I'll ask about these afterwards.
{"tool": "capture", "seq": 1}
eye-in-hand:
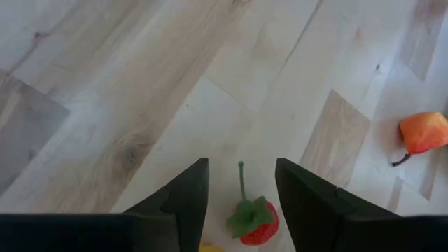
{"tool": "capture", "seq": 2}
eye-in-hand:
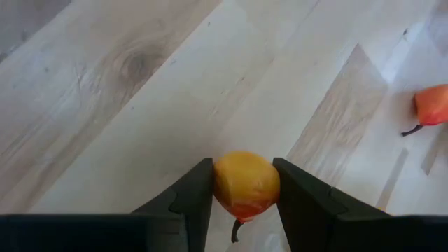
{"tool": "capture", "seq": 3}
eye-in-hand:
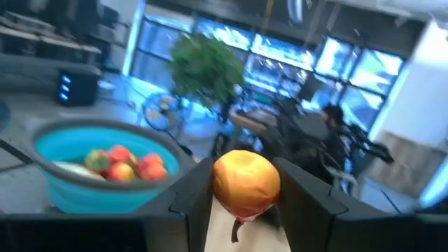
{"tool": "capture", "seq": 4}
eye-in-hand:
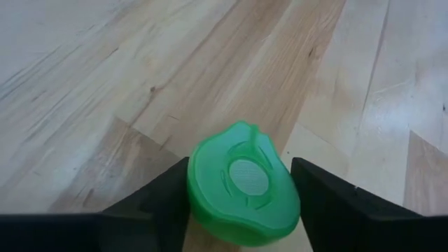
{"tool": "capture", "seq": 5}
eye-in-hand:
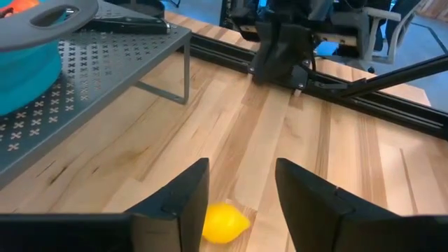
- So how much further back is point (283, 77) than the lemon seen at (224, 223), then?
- about 0.220 m
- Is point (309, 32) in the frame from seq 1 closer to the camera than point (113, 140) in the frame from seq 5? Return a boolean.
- true
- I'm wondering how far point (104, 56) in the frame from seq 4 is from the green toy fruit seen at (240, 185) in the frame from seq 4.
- about 0.093 m
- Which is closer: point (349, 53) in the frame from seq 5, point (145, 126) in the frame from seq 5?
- point (349, 53) in the frame from seq 5
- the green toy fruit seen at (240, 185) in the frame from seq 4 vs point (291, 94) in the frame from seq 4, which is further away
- point (291, 94) in the frame from seq 4
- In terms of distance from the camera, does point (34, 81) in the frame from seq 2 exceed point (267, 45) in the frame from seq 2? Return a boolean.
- false
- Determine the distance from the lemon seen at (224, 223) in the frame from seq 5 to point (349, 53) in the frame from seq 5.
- about 0.247 m
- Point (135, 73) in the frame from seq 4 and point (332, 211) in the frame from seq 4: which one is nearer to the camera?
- point (332, 211) in the frame from seq 4
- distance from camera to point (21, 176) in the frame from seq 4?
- about 0.088 m
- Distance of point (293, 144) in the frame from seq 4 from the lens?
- about 0.130 m
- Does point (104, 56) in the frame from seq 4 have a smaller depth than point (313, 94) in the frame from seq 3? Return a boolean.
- true
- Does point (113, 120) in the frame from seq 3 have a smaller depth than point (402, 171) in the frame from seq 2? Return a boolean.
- false
